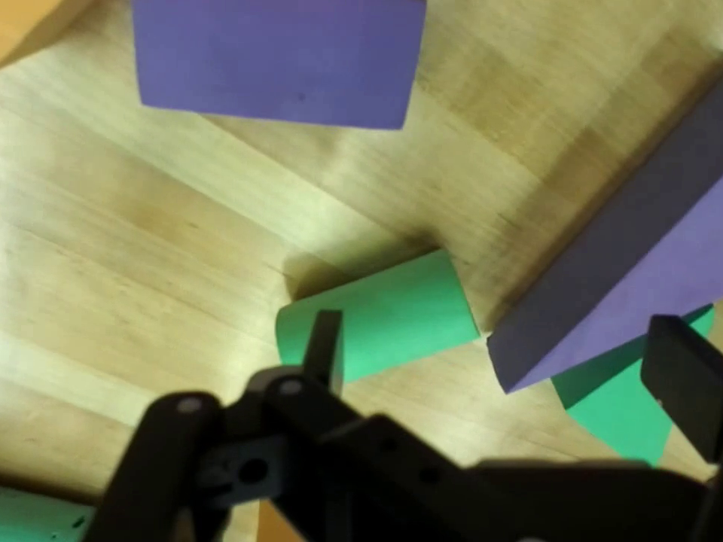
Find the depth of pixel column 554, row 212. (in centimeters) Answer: That's 22.3cm.
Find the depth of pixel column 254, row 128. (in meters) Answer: 0.200m.
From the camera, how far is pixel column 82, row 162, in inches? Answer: About 8.1in.
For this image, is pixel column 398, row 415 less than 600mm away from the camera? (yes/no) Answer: yes
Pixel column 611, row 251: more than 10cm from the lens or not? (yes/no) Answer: yes
